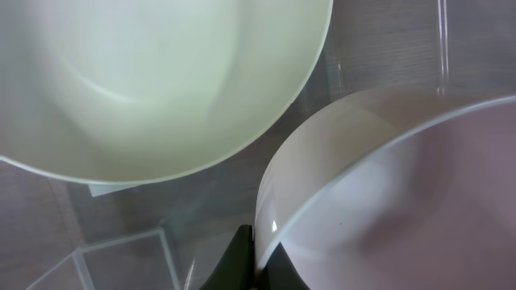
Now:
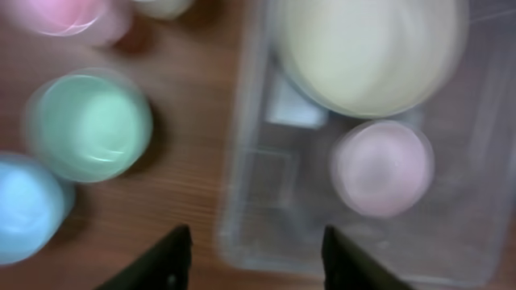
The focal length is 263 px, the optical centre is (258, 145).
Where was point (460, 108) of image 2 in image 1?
[393, 50]
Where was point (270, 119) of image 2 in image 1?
[92, 190]
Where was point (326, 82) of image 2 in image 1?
[141, 102]
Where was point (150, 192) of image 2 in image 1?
out of view
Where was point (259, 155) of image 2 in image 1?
[102, 249]
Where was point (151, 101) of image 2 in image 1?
out of view
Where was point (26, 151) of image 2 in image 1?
out of view
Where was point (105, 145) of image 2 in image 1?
out of view
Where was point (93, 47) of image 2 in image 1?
out of view
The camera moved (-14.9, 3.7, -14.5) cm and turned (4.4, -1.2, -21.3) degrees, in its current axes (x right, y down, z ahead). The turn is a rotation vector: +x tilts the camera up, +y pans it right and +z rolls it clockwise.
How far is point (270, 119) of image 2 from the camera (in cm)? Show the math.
Match in image 1: (92, 190)
Lens distortion: small
Without the rotation = (92, 190) rotated by (-4.4, 1.2, 21.3) degrees = (90, 147)
Parallax in x = 90 - 270 = -180 px
Pixels from centre = 90 - 258 = -168 px
Depth = (focal length * move right - pixels from centre * move ahead) / parallax = (263 * (-14.9) - (-168) * (-14.5)) / (-180) = (-3918.7 - 2436) / (-180) = -6354.7 / (-180) = 35.3 cm
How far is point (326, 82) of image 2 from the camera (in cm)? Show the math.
Match in image 1: (141, 102)
Lens distortion: small
Without the rotation = (141, 102) rotated by (-4.4, 1.2, 21.3) degrees = (168, 85)
Parallax in x = 168 - 326 = -158 px
Pixels from centre = 168 - 258 = -90 px
Depth = (focal length * move right - pixels from centre * move ahead) / parallax = (263 * (-14.9) - (-90) * (-14.5)) / (-158) = (-3918.7 - 1305) / (-158) = -5223.7 / (-158) = 33.1 cm
